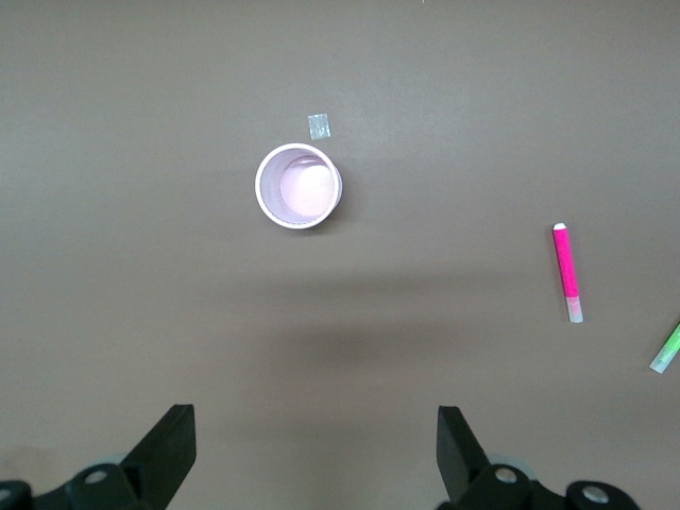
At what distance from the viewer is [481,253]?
532mm

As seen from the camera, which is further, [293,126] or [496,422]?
[496,422]

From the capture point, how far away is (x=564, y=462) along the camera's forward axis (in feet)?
1.879

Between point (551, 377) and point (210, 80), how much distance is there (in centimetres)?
59.4

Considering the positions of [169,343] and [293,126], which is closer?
[293,126]

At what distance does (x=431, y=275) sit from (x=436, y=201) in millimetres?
97

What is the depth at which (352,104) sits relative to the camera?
51.2 centimetres

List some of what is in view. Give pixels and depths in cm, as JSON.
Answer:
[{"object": "pink marker", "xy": [568, 272], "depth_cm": 52.0}, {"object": "pink cup", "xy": [299, 186], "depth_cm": 52.8}]

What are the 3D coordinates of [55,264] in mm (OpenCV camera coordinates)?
(-402, 6, 571)

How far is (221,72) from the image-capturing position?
51.5cm

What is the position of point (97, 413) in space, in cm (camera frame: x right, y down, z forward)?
(-36.6, 22.9, 60.6)

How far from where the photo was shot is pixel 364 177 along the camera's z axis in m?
0.525

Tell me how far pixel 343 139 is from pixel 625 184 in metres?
0.355

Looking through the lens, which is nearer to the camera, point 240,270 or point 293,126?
point 293,126

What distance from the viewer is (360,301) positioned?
0.552 meters

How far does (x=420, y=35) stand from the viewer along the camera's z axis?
0.494m

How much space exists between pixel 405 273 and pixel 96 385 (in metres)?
0.477

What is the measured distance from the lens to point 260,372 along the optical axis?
1.898 ft
